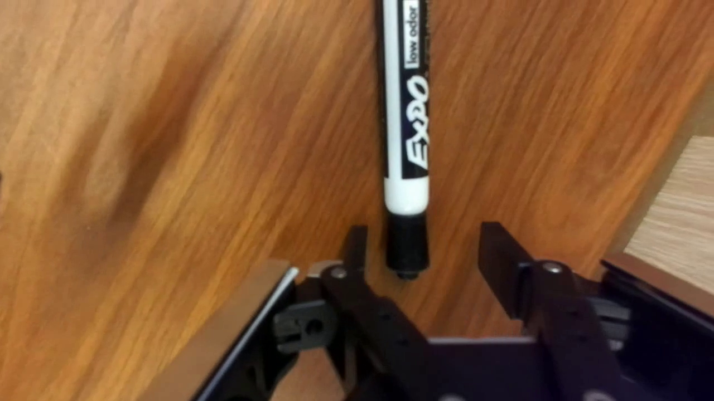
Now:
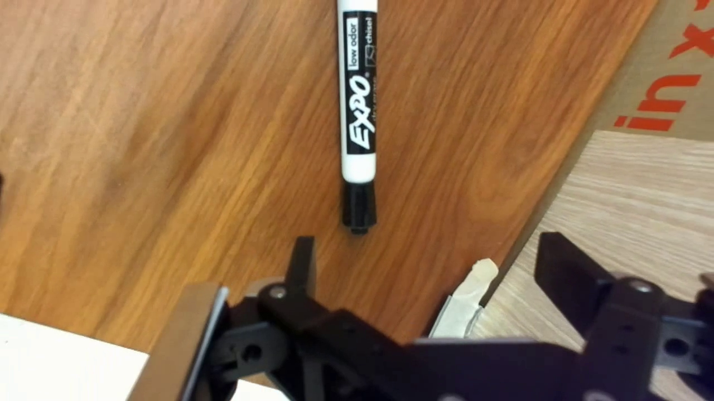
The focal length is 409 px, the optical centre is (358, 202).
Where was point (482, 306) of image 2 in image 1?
hidden
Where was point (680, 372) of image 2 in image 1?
on the gripper
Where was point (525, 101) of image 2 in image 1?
[604, 102]
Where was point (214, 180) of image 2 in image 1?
[211, 218]
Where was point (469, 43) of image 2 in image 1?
[535, 30]
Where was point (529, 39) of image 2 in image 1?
[611, 22]
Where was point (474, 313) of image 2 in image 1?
hidden
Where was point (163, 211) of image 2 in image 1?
[147, 259]
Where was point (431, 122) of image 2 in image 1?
[486, 134]
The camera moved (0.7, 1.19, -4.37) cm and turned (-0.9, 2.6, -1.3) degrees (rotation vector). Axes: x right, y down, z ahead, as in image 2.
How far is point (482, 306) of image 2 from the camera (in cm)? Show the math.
Match in image 1: hidden, so can't triangulate
Depth ≈ 24.5 cm
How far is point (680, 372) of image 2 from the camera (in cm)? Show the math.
Match in image 1: it moves with the camera, so can't triangulate
Depth ≈ 11.9 cm
